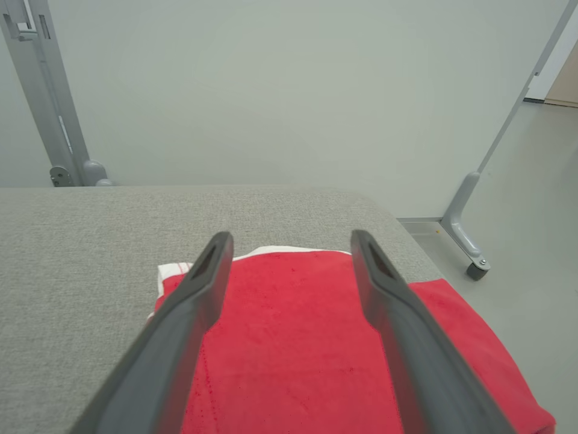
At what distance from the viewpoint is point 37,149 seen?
517mm

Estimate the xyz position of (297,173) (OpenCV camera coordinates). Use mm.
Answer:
(16, -94, 637)

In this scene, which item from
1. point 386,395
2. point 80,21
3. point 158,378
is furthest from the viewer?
point 80,21

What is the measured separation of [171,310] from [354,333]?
0.517 ft

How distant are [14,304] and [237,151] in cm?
45.0

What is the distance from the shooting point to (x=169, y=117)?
529 mm

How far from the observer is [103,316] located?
0.198m

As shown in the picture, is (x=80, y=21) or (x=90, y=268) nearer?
(x=90, y=268)

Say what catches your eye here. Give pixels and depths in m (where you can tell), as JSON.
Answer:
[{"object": "metal post", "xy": [45, 91], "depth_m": 0.464}, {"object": "plain wall", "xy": [280, 91], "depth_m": 0.532}, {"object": "pale floor", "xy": [575, 240]}]

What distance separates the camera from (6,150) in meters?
0.505

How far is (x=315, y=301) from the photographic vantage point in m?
0.218

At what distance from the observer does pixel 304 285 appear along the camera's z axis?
0.751 feet

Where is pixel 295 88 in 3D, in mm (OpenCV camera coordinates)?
(12, -234, 534)

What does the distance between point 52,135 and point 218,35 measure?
13.75 inches

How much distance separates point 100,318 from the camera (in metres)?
0.196

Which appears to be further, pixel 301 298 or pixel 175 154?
pixel 175 154

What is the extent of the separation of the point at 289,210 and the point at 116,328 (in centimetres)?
20.0

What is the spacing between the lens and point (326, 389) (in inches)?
6.85
